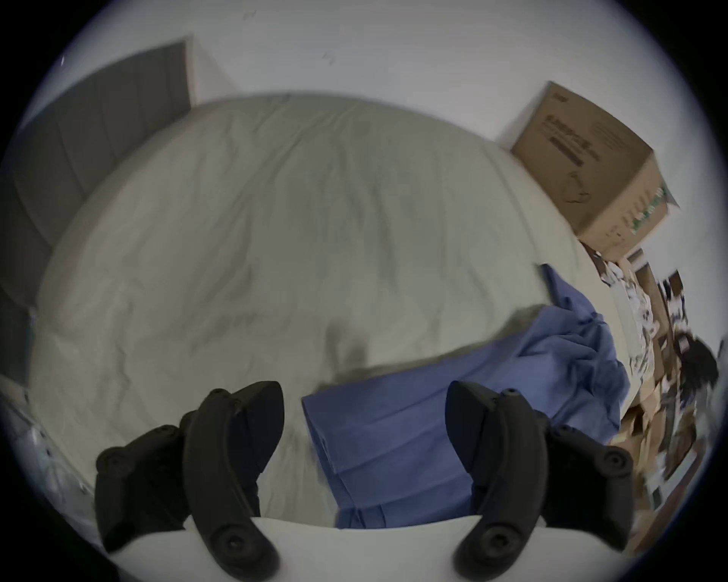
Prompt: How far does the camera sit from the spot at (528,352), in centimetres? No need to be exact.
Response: 23 centimetres

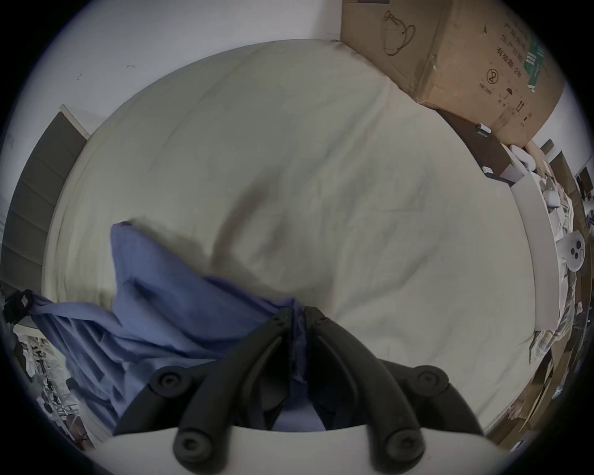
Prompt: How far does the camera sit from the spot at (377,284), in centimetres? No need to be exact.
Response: 12 centimetres

